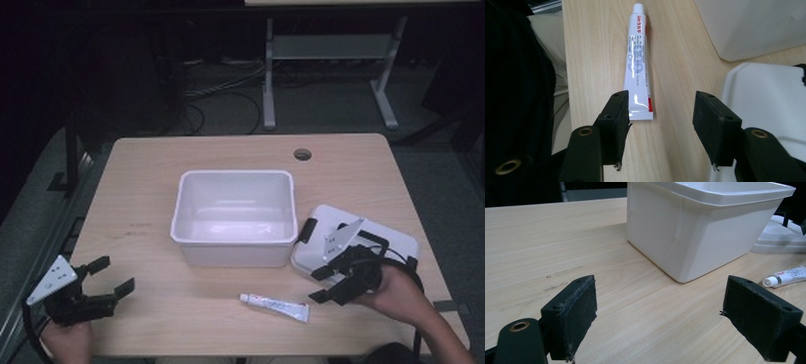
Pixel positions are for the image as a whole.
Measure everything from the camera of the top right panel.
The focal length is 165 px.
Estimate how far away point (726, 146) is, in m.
0.07
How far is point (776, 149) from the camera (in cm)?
5.8
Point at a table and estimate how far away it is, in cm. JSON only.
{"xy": [674, 57], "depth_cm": 18.8}
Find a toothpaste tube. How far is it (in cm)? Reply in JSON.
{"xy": [638, 60], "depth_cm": 17.2}
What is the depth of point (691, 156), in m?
0.15
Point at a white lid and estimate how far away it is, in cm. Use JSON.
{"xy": [768, 98], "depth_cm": 13.5}
